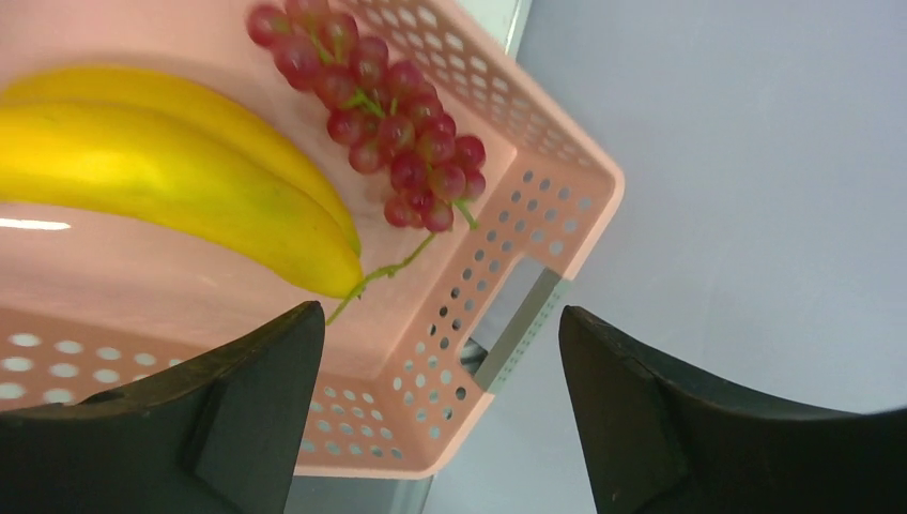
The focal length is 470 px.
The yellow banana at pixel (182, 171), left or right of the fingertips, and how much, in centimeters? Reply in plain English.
The lateral offset of the yellow banana at pixel (182, 171) from the gripper fingertips is 8.5cm left.
